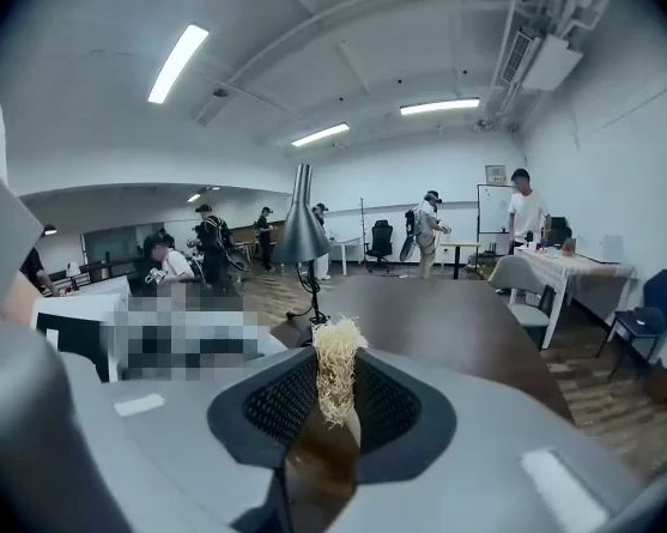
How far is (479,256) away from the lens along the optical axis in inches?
117.78

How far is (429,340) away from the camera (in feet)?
1.491

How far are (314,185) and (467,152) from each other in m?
3.779

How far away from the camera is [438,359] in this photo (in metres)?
0.375

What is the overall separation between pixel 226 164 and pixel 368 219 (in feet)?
11.150

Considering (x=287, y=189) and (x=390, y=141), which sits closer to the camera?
(x=390, y=141)

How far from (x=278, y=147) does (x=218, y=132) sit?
1.716 metres

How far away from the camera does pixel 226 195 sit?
221.86 inches

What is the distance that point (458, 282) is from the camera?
844 mm

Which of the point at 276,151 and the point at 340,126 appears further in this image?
the point at 276,151

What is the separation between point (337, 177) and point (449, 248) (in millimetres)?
3190

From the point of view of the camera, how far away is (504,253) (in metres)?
2.800

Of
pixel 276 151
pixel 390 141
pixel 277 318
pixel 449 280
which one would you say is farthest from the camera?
pixel 276 151

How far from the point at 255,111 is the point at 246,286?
3.450m

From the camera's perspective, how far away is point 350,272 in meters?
3.921

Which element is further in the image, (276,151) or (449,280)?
(276,151)

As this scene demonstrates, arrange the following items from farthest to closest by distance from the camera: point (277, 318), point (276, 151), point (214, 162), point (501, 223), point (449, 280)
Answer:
1. point (276, 151)
2. point (214, 162)
3. point (501, 223)
4. point (277, 318)
5. point (449, 280)

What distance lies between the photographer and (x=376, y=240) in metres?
3.861

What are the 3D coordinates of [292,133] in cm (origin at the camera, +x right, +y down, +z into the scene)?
(-93.2, -297.4, 346.2)

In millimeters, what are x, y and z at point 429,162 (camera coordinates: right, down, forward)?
(2020, -2203, 3222)

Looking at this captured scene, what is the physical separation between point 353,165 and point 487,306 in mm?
4362

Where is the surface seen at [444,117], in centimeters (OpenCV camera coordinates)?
(216.7, -290.4, 256.5)

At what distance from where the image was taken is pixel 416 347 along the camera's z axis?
1.429 feet
